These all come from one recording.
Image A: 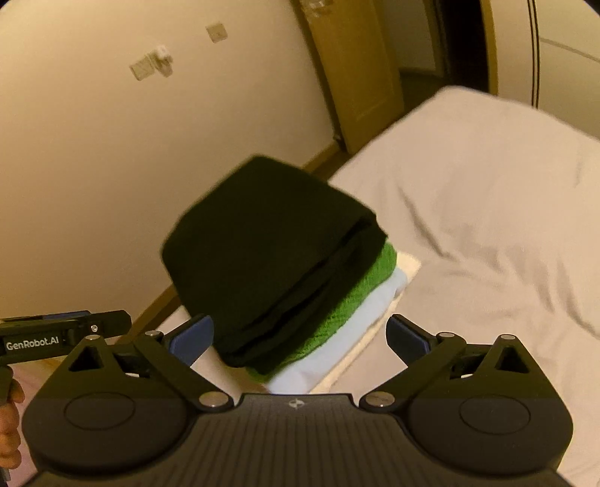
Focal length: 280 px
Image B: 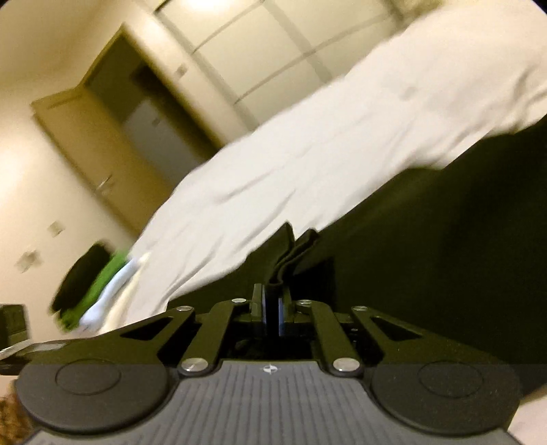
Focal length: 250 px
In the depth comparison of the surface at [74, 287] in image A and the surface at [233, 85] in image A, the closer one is the surface at [74, 287] in image A.
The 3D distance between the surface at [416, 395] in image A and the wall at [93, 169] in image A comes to 128.0 cm.
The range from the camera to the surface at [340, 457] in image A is 3.9 cm.
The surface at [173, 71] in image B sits 189.4 cm from the camera.
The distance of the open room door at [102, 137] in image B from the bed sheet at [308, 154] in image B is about 256.8 cm.
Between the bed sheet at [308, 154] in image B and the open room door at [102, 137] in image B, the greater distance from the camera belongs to the open room door.
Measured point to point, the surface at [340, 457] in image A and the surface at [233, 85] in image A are 148.4 cm apart.
